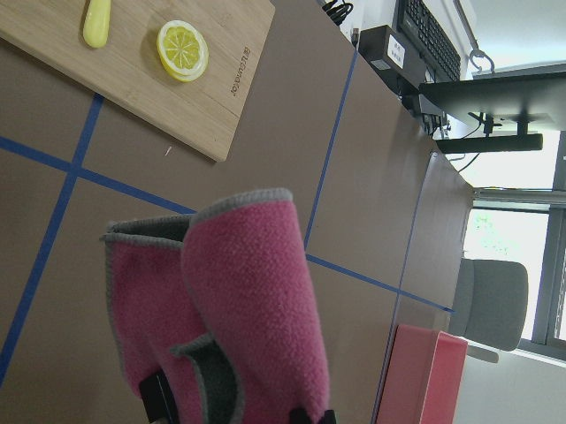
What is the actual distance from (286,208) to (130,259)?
0.099 m

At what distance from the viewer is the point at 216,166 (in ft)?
1.783

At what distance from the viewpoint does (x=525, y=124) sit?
39.58 inches

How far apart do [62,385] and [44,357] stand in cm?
3.8

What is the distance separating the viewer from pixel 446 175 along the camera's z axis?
1159mm

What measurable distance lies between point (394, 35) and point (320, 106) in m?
0.392

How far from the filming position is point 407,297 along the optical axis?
1.025 m

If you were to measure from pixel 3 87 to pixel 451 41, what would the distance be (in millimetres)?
1333

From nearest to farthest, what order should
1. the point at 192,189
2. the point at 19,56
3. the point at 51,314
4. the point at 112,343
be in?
the point at 19,56 → the point at 51,314 → the point at 112,343 → the point at 192,189

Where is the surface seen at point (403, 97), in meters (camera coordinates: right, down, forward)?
(0.322, -0.314, 1.103)

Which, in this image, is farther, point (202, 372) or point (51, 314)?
point (51, 314)

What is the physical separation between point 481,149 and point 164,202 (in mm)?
887

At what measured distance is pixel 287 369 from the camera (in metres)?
0.148

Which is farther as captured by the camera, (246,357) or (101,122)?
(101,122)

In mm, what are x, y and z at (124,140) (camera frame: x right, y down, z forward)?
(-173, -81, 447)

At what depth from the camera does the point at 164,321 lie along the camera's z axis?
0.675 feet

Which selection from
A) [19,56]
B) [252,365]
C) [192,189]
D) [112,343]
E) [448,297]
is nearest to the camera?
[252,365]

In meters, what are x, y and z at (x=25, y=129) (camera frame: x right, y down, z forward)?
(-0.236, -0.078, 0.375)

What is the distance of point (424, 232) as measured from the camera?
1.073m

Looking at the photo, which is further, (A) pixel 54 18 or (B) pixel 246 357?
(A) pixel 54 18

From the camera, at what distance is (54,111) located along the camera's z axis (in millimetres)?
392

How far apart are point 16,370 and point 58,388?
0.158 ft

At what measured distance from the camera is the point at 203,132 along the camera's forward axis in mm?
505
